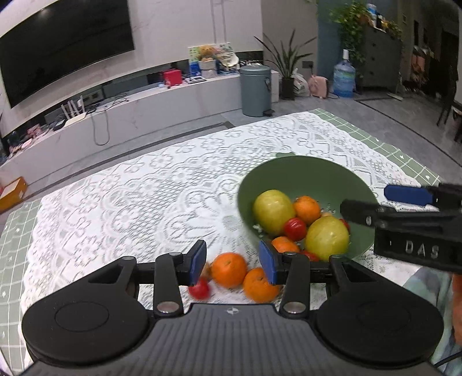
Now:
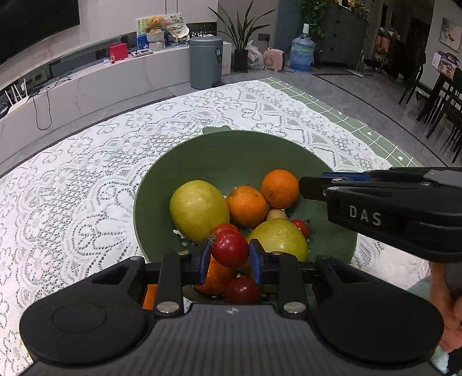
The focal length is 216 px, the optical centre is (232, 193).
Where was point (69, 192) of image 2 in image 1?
[158, 196]
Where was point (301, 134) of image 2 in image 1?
[344, 159]
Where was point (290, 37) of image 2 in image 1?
[332, 63]
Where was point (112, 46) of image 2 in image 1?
[166, 72]
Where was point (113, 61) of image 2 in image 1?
[168, 86]
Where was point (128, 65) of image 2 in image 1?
[183, 91]
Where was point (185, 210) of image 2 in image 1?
[267, 208]
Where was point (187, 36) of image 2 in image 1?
[237, 65]
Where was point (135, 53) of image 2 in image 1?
[189, 79]
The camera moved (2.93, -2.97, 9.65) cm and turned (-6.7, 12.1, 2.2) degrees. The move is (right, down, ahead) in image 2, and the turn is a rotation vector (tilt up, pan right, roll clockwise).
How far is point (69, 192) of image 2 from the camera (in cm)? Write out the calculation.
Same point in image 1: (158, 196)
Lens distortion: too large to triangulate
Depth ≈ 26.9 cm
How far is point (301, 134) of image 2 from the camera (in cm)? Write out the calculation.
Same point in image 1: (344, 159)
Lens distortion: too large to triangulate
Depth ≈ 39.0 cm
